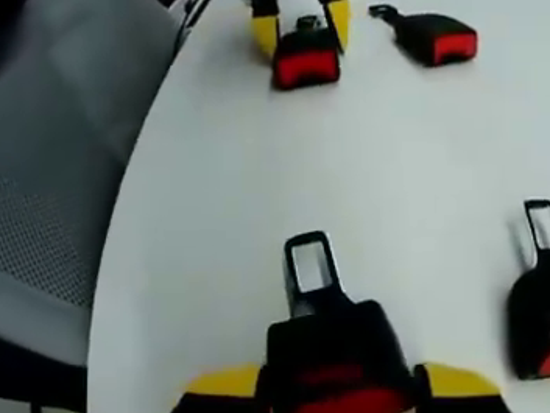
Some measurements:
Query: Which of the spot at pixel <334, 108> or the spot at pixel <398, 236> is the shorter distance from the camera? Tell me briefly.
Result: The spot at pixel <398, 236>, it seems.
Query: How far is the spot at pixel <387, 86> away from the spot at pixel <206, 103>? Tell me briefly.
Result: Roughly 147 millimetres in a straight line.
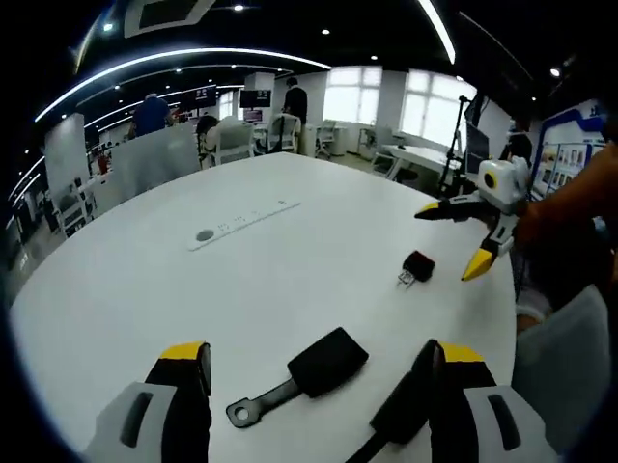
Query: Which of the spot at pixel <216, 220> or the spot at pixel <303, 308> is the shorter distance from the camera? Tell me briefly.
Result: The spot at pixel <303, 308>, it seems.
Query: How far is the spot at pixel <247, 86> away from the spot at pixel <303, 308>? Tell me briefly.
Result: Roughly 6373 millimetres in a straight line.
